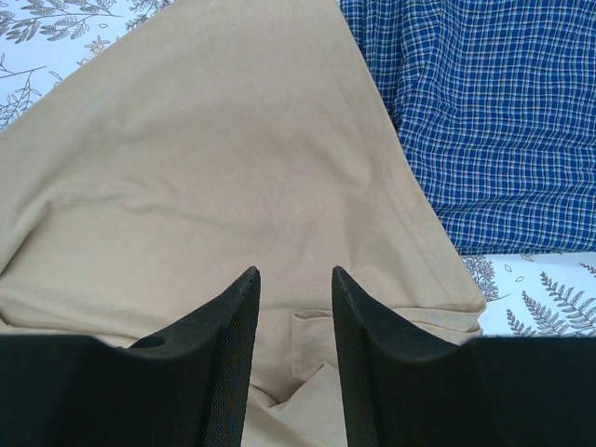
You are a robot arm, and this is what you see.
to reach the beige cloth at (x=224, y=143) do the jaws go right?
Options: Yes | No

No

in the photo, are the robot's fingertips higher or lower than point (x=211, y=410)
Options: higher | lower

higher

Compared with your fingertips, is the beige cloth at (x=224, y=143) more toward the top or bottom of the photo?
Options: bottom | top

top

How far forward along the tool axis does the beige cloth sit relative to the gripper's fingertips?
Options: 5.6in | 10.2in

5.6in

